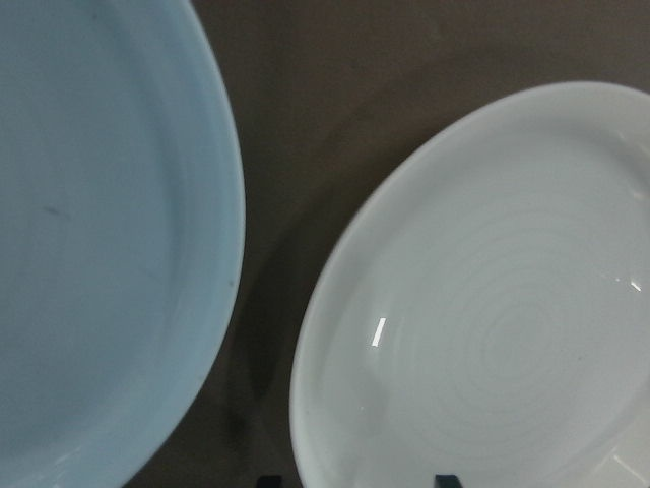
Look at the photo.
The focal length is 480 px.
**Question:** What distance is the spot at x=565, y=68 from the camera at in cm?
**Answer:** About 16.3 centimeters from the camera.

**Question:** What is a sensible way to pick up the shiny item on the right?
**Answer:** Grip the rim gently.

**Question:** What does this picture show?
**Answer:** A light blue plate and a glossy white plate lie side by side on a dark brownish surface.

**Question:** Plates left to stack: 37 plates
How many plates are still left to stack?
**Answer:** There are 37 plates left to stack.

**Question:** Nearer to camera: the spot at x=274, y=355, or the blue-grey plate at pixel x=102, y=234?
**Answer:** The blue-grey plate at pixel x=102, y=234 is closer.

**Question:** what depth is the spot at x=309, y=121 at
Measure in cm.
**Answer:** Approximately 14.0 centimeters.

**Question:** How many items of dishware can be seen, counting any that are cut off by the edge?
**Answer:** There are two.

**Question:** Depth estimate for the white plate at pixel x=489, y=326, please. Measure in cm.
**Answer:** Its depth is about 17.6 centimeters.

